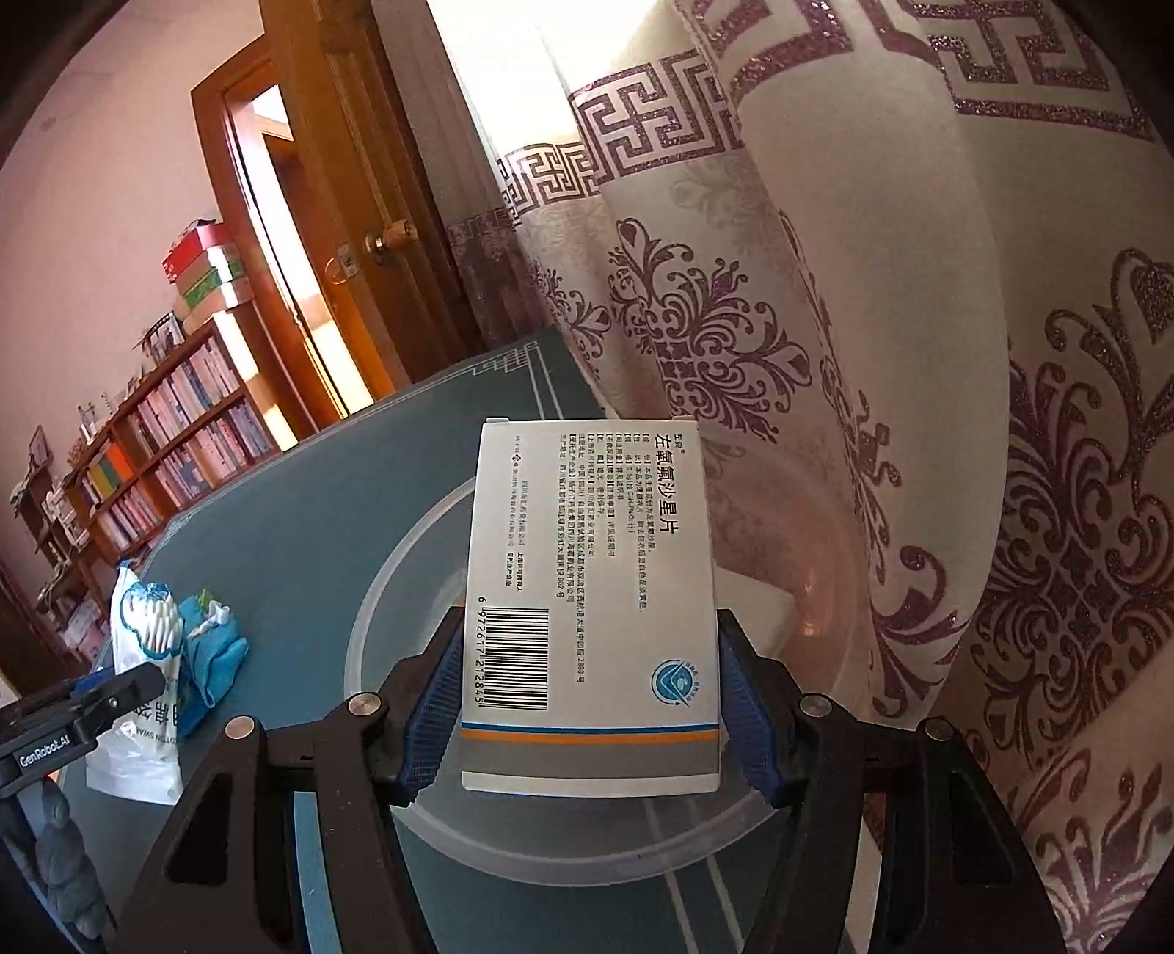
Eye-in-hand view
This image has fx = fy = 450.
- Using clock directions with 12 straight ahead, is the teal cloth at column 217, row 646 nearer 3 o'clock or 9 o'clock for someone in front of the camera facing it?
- 3 o'clock.
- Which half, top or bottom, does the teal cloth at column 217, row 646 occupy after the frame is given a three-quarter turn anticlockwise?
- Top.
